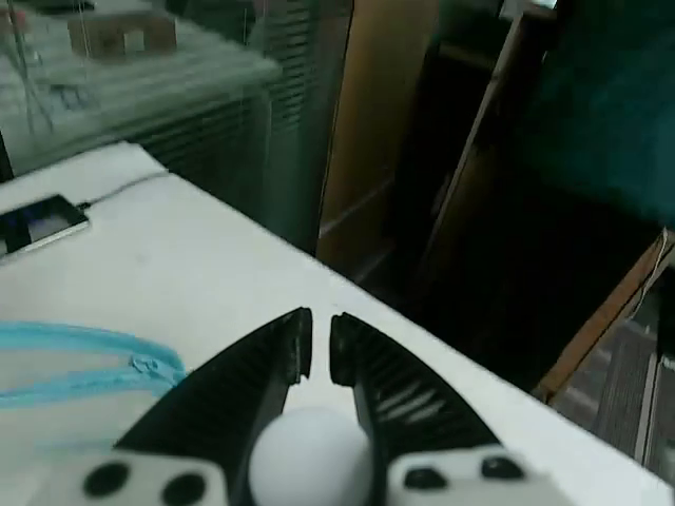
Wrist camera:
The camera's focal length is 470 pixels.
[INFO] greater camera distance (the surface at (18,227), the surface at (36,52)): the surface at (36,52)
[INFO] the phone at (37,226) distance from viewpoint: 55.3 cm
[INFO] deeper of the surface at (647,432) and the surface at (272,368): the surface at (647,432)
[INFO] estimated 3D distance, the phone at (37,226) to the surface at (423,429): 60.0 cm
